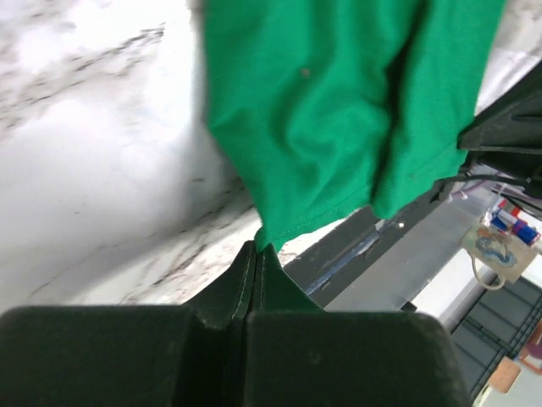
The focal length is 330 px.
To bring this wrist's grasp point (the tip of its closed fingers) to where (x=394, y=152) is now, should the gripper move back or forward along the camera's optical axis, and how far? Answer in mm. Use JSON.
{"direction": "forward", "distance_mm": 47}

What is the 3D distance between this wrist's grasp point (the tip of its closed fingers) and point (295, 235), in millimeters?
39

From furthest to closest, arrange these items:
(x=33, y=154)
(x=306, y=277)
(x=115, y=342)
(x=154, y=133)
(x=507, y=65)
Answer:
(x=507, y=65)
(x=306, y=277)
(x=154, y=133)
(x=33, y=154)
(x=115, y=342)

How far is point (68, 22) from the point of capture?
81 mm

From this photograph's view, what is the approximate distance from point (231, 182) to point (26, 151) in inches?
3.13

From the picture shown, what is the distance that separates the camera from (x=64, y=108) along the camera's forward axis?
9.1cm

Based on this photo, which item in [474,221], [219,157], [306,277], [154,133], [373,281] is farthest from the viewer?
[474,221]

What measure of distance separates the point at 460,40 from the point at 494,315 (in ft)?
8.790

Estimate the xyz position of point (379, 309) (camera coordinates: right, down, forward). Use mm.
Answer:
(190, 181, 589)

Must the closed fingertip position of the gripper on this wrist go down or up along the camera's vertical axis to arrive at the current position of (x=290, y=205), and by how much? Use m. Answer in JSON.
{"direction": "up", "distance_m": 0.020}

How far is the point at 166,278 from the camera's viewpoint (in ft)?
0.523

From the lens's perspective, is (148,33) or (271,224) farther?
(271,224)

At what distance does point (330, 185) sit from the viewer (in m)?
0.178

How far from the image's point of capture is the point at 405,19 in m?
0.160

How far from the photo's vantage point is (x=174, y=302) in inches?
6.86

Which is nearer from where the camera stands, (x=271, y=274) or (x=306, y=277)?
(x=271, y=274)

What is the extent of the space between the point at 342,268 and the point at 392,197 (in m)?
0.135

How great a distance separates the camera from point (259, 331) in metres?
0.033

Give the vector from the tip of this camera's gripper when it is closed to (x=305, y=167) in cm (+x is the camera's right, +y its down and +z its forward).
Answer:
(2.2, -3.8, 0.9)

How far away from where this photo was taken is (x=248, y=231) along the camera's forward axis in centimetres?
18.4

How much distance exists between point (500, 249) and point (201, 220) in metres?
0.836

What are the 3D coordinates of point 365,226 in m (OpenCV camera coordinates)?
(0.086, 0.018, 0.308)

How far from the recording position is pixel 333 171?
0.575ft

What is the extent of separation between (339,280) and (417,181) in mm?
148

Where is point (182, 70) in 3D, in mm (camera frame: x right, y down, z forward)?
(-30, -45, 108)

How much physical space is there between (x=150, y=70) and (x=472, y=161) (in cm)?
43.1

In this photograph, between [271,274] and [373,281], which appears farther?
[373,281]
